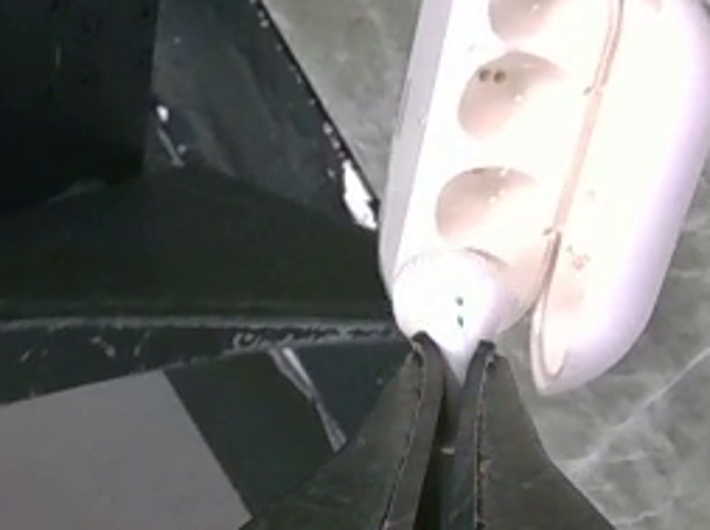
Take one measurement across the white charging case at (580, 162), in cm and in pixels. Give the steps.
Real size ≈ 4.4 cm
Endpoints: (401, 106), (690, 196)
Size in the image = √((690 − 401)² + (196 − 106)²) = 303 px
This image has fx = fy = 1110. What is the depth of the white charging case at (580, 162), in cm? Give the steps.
Depth = focal length × real size ÷ size in the image = 1110 × 4.4 ÷ 303 = 16.1 cm
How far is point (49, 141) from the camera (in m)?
0.19
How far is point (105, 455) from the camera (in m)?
0.48
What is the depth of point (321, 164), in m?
0.44
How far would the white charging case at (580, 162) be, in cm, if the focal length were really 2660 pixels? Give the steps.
Depth = focal length × real size ÷ size in the image = 2660 × 4.4 ÷ 303 = 38.6 cm
